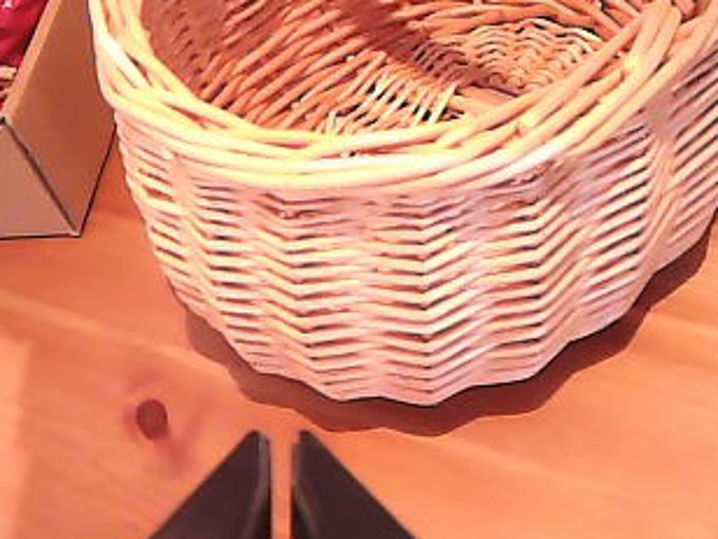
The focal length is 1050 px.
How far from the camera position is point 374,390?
31.4cm

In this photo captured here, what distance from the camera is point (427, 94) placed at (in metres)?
0.402

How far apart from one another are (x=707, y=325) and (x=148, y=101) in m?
0.190

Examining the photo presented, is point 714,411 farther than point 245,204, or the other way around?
point 714,411

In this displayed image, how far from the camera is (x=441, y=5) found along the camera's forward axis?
414 mm

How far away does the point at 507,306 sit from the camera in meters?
0.276

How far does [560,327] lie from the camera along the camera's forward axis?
29.7cm

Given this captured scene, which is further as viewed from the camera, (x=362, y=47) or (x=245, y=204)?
(x=362, y=47)

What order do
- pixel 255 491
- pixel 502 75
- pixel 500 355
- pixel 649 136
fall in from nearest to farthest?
1. pixel 255 491
2. pixel 649 136
3. pixel 500 355
4. pixel 502 75

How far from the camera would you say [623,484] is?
1.040 feet

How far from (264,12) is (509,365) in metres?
0.170

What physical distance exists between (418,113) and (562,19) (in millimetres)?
65

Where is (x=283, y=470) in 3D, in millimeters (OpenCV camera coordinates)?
(-24, 62, 328)

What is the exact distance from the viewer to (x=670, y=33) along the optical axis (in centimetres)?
24.9

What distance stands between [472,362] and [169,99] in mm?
110

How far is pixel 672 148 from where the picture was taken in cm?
27.2

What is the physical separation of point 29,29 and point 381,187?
227mm

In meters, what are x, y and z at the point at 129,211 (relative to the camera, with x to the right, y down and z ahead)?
(-0.092, -0.023, 0.417)

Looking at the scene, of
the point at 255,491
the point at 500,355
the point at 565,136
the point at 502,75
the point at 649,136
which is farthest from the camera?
the point at 502,75

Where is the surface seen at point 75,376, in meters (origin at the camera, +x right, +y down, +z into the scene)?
(-0.102, 0.039, 0.374)

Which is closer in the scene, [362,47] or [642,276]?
[642,276]

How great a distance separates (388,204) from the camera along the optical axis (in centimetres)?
24.4

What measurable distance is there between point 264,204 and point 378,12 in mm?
181
